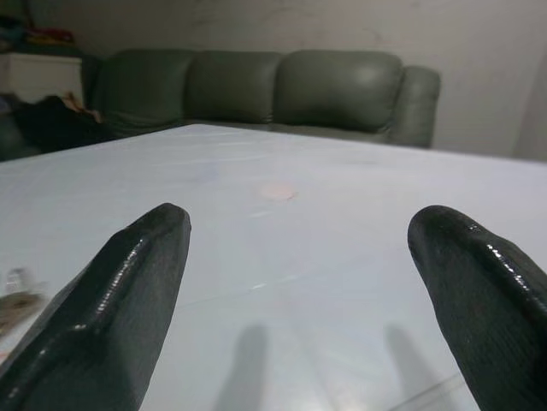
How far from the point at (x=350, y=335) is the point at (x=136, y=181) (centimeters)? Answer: 34.0 centimeters.
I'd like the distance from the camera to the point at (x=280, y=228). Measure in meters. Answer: 0.326 meters.
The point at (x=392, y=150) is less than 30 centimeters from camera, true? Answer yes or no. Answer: No.
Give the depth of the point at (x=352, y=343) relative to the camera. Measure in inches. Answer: 7.6 inches.
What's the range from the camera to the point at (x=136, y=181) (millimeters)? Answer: 439 millimeters.
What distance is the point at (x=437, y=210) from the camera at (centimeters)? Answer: 9.4 centimeters.
